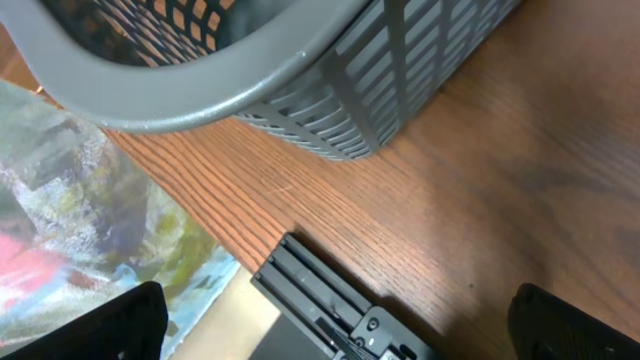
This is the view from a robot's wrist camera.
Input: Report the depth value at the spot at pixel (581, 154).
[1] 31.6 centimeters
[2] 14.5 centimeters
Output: 1
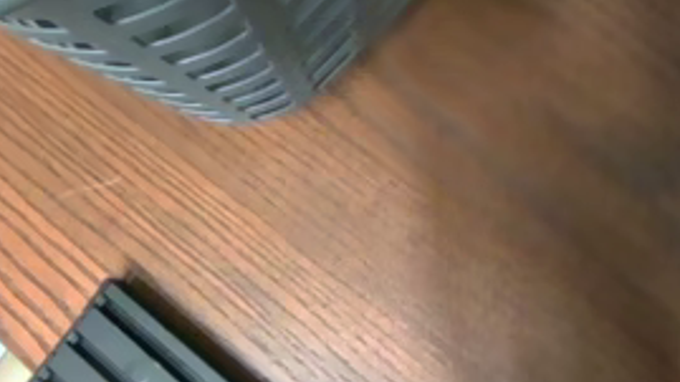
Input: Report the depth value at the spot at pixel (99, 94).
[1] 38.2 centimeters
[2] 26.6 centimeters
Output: 1
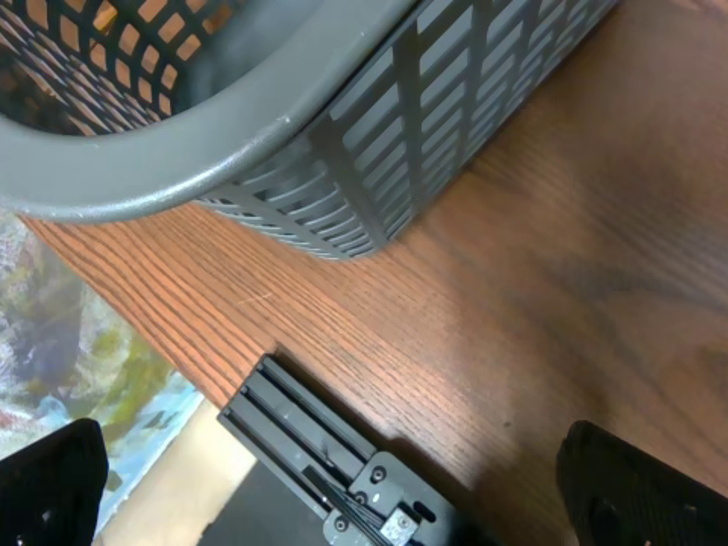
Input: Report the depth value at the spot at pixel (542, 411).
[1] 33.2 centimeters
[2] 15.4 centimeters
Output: 1
